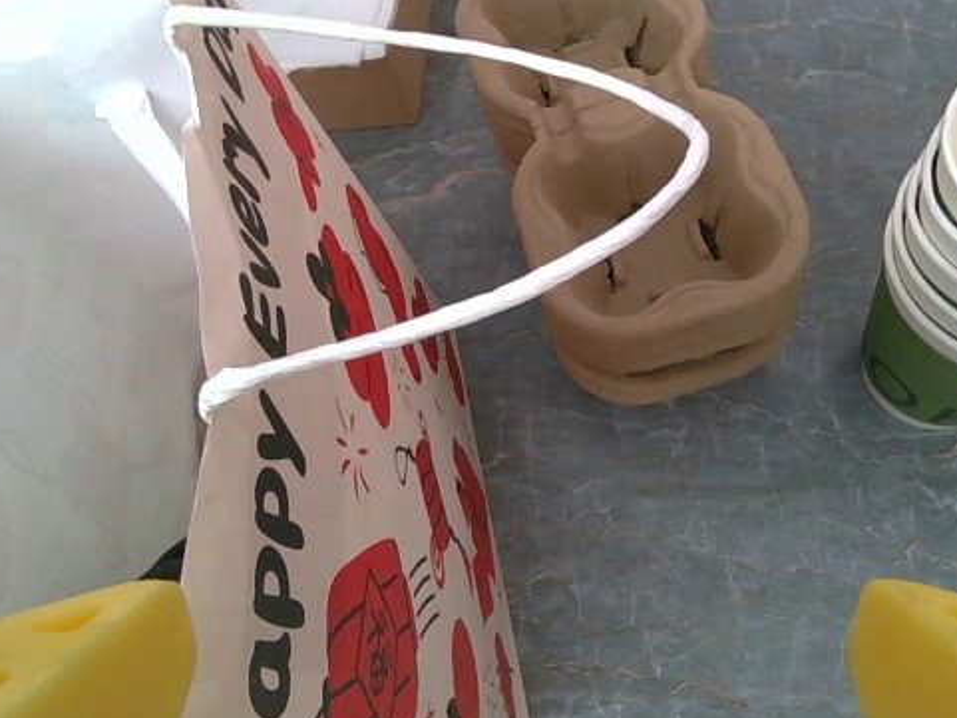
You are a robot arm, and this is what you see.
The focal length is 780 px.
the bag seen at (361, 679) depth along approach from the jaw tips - 4.0 cm.
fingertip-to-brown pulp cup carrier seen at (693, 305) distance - 19.9 cm.
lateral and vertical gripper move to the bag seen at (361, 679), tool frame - 3.2 cm to the left / 6.0 cm down.
